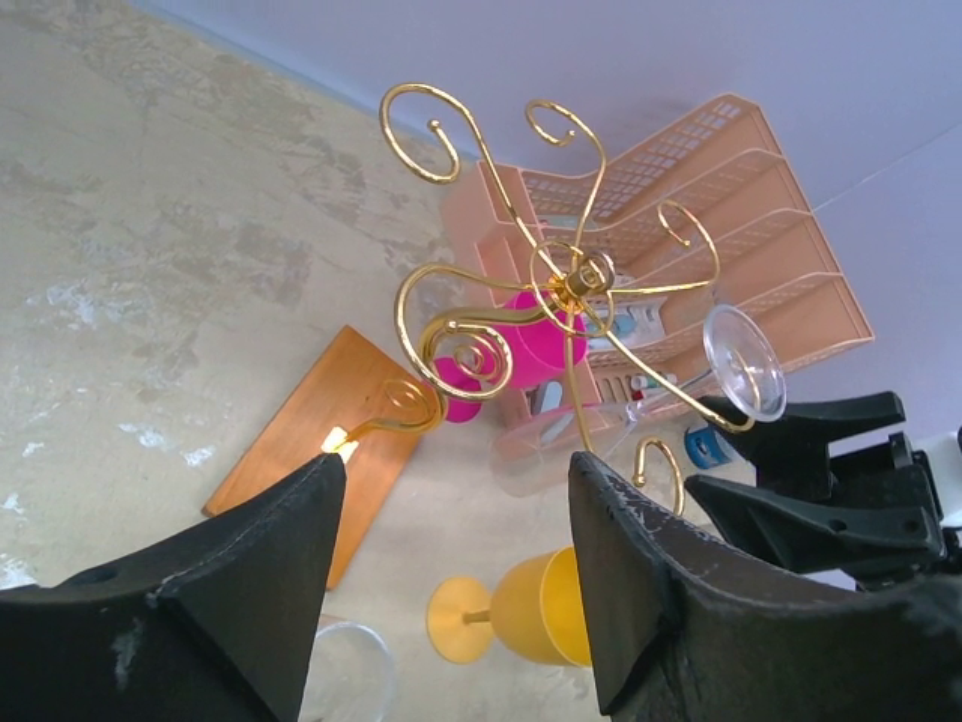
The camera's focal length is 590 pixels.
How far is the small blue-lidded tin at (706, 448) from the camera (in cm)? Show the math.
Actual size ≈ 6.2 cm
Edges: (689, 429), (720, 463)
Size in the image = √((720 - 689)² + (463 - 429)²) = 46 px
Depth = focal length · actual size / size in the image = 590 · 6.2 / 46 = 79.5 cm
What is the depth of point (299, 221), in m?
0.604
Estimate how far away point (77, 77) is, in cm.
52.7
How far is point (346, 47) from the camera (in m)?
0.675
